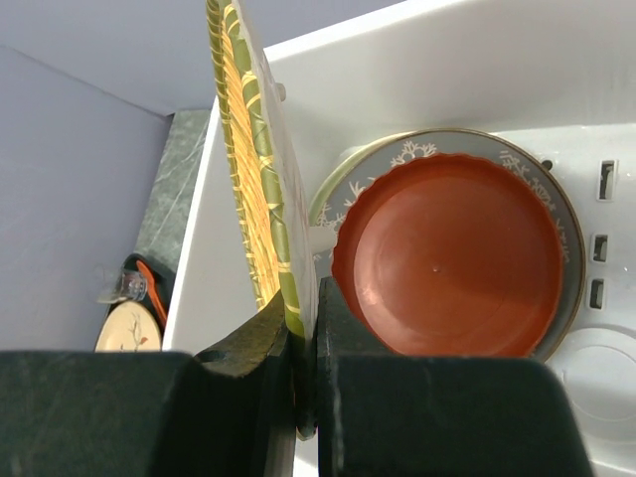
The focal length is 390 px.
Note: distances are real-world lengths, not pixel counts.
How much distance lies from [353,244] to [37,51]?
0.56 meters

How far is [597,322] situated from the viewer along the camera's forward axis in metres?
0.26

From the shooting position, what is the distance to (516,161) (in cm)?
28.4

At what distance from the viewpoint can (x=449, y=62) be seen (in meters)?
0.26

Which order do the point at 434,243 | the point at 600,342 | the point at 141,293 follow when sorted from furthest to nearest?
the point at 141,293 > the point at 434,243 > the point at 600,342

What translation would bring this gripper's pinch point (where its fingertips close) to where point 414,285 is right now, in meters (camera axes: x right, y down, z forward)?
(0.078, 0.021, 0.166)

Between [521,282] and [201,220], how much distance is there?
0.807 feet

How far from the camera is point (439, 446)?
0.03 metres

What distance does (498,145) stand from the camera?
29.2cm

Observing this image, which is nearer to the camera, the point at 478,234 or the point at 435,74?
the point at 435,74

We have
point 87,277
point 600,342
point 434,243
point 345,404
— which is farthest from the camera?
point 87,277

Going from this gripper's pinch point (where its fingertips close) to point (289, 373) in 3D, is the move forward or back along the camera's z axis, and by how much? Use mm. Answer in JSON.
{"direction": "back", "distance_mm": 75}

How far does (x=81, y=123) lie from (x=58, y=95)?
51 mm

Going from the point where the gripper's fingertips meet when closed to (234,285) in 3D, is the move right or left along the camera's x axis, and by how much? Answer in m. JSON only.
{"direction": "left", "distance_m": 0.074}

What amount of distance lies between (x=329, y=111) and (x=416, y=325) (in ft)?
0.66

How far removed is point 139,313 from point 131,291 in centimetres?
5.2

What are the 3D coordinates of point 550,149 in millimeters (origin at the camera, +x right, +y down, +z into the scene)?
(174, -67, 300)

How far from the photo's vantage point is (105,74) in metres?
0.60

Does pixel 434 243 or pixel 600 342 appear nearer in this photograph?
pixel 600 342

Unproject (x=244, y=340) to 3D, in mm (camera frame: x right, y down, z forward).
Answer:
(-18, 23, 85)

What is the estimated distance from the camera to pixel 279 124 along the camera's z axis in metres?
0.11

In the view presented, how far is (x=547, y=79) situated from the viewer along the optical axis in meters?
0.25

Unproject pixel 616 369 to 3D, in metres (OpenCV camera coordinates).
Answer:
(0.189, 0.086, 0.250)

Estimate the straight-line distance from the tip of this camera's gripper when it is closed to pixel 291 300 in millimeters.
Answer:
53

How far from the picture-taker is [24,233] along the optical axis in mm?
606

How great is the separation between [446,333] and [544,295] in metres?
0.07

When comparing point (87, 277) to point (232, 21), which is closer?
point (232, 21)
